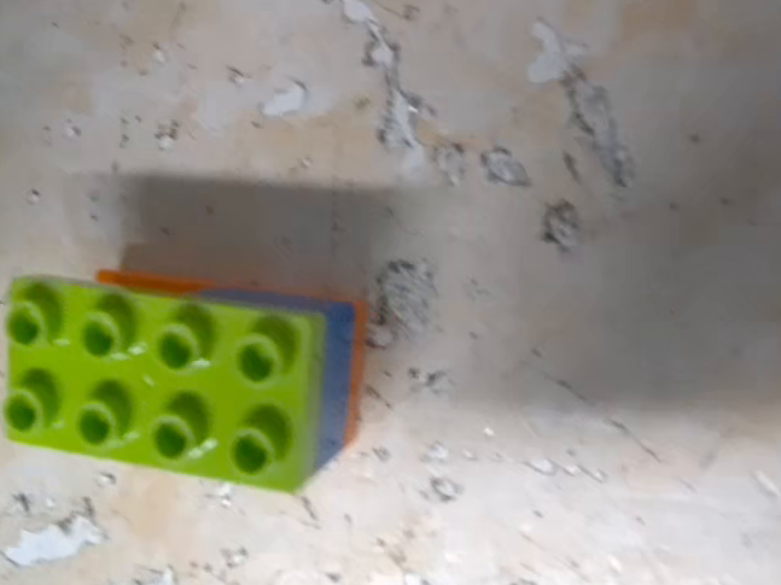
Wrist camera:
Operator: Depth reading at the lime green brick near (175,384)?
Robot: 15.3 cm or so.
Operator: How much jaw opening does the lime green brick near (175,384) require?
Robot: 3.0 cm or so.
